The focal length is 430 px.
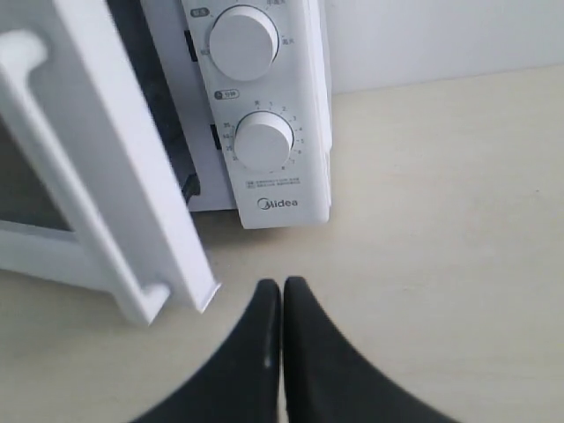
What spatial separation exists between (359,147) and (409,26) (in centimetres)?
19.2

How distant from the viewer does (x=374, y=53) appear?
0.611 m

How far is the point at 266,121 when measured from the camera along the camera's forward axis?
320mm

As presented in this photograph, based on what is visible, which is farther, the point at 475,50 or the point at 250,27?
the point at 475,50

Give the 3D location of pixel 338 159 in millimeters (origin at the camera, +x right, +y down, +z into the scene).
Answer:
(69, -39, 514)

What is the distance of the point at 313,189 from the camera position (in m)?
0.368

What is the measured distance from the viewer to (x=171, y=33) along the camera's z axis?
1.003 ft

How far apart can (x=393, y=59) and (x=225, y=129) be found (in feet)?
1.216

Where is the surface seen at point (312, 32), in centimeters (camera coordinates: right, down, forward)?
(2.2, -10.9, 29.7)

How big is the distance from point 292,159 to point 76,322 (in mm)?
225

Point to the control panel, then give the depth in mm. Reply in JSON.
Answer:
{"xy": [294, 98], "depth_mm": 316}

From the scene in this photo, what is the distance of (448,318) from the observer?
0.312 meters

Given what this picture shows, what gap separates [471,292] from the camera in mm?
329

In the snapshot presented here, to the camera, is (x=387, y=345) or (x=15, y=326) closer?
(x=387, y=345)

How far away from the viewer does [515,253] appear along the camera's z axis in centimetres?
35.3

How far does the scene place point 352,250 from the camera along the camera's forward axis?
385 mm

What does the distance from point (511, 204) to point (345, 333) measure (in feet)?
0.682

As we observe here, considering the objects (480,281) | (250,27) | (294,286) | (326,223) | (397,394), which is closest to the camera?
(397,394)
